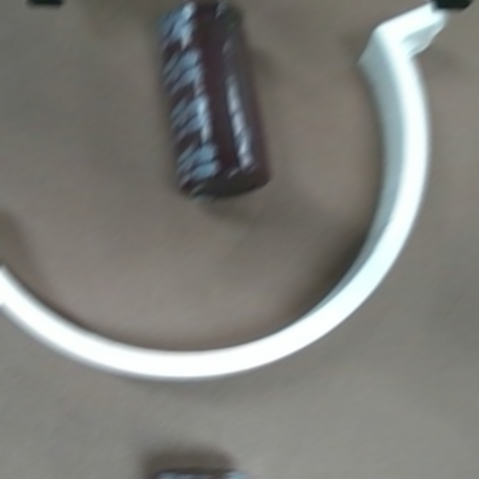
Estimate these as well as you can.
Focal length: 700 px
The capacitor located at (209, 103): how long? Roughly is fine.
66 millimeters
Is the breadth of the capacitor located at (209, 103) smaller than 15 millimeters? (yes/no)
no
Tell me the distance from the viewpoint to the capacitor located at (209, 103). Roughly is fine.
226 millimeters
